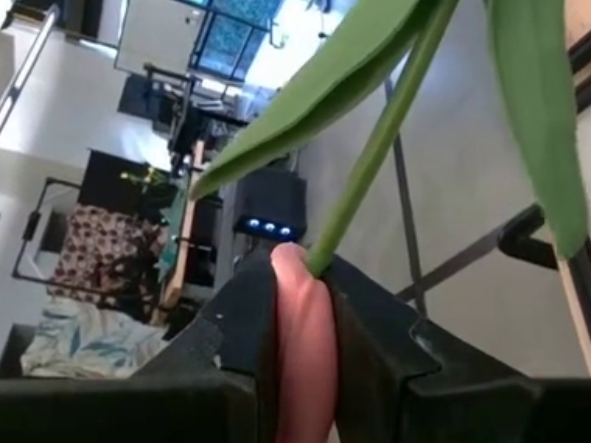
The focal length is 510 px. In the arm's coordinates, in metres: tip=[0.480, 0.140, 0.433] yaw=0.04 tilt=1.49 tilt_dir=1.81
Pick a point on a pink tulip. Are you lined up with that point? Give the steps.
Pink tulip: pixel (304, 359)
Going straight down, the gripper lands: right of the picture
Offset right in the picture ≈ 0.004 m
Offset up in the picture ≈ -0.026 m
Picture right, in the arm's axes = (cos(yaw), sin(yaw)) = (cos(0.04), sin(0.04)) = (0.999, 0.040)
Picture up, in the arm's axes = (-sin(yaw), cos(yaw)) = (-0.040, 0.999)
Move = offset right · picture right + offset up · picture up = 0.004 · (0.999, 0.040) + (-0.026) · (-0.040, 0.999) = (0.005, -0.026) m
Goal = tip + move = (0.480, 0.140) + (0.005, -0.026) = (0.485, 0.114) m
Distance to move = √(0.005² + (-0.026)²) = 0.026 m
Lined up (within 0.02 m)? 0.026 ≥ 0.02, so no
